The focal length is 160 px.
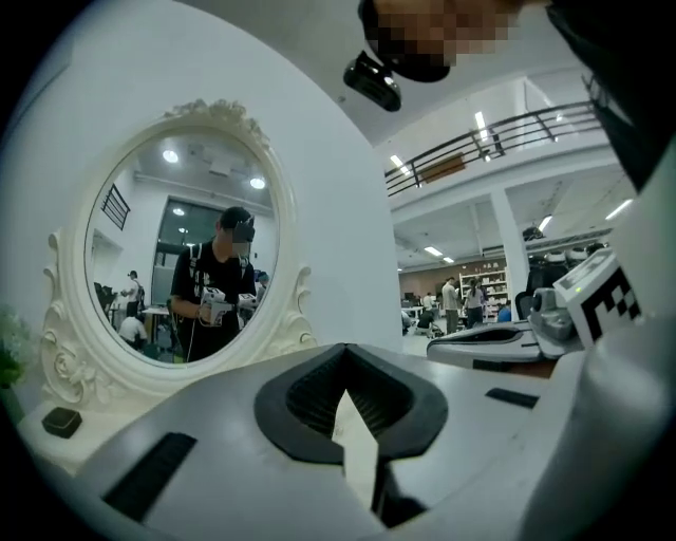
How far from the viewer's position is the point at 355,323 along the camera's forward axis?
1.739 ft

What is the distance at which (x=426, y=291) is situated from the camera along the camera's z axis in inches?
192.57

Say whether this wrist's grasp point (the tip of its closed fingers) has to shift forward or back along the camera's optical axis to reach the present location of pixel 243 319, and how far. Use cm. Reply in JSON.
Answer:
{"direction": "forward", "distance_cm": 19.2}

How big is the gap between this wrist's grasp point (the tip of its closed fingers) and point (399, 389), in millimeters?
55

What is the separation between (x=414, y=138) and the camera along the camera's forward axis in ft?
10.797

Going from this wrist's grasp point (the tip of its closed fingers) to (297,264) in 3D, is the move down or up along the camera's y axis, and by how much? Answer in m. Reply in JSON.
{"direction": "up", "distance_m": 0.065}

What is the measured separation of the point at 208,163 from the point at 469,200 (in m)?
2.869

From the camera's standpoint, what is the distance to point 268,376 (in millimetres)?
65

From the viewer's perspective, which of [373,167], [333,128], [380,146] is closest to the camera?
[333,128]

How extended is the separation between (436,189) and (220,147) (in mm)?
2782

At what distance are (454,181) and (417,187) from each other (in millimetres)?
638

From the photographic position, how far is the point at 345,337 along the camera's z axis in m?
0.491

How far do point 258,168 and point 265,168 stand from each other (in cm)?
2.2

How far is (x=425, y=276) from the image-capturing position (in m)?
5.105

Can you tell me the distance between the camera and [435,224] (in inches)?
114.48

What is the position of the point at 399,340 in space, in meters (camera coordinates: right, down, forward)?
(0.309, 0.371, 0.758)

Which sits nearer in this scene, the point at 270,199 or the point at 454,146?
the point at 270,199

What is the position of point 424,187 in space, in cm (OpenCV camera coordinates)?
(140.1, -136.3, 231.5)

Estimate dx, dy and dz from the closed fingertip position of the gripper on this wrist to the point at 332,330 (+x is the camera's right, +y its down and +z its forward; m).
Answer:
(-0.031, 0.127, 0.344)

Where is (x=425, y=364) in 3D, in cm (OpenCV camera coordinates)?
(4.5, 5.0, 7.2)

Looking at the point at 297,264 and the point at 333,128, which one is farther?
the point at 333,128

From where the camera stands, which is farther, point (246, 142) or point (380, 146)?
point (380, 146)

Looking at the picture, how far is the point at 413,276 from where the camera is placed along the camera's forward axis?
5.290m

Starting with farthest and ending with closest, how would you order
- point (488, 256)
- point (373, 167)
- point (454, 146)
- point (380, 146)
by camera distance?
point (488, 256), point (380, 146), point (454, 146), point (373, 167)

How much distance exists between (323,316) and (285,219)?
0.929ft

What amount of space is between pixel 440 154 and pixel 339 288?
3.385 metres

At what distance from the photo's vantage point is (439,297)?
15.115 ft
